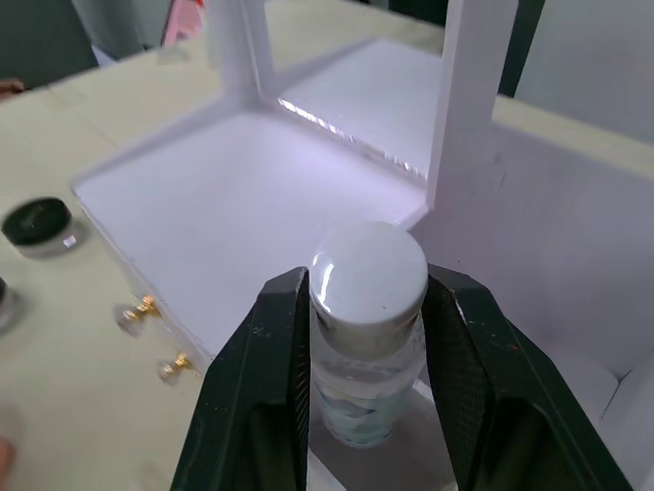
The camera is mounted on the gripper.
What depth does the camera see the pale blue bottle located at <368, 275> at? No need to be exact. 8 centimeters
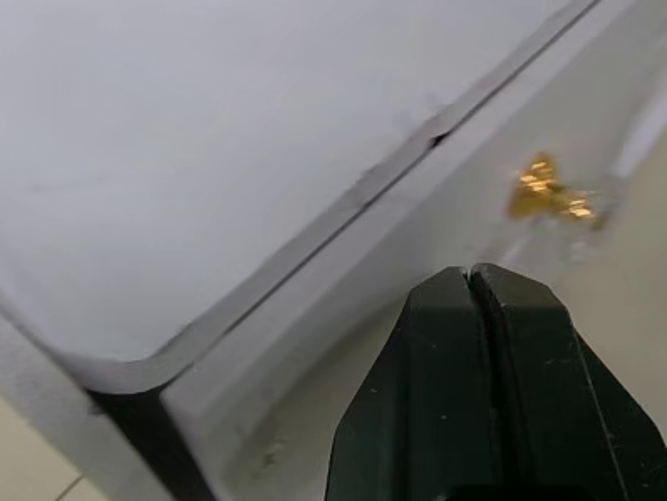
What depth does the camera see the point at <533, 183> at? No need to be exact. 11 centimeters
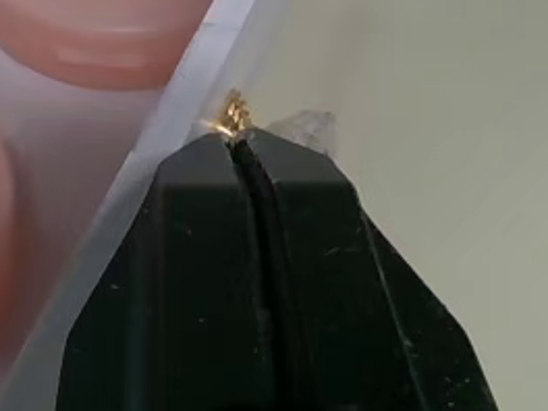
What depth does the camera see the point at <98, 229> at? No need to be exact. 9 centimeters
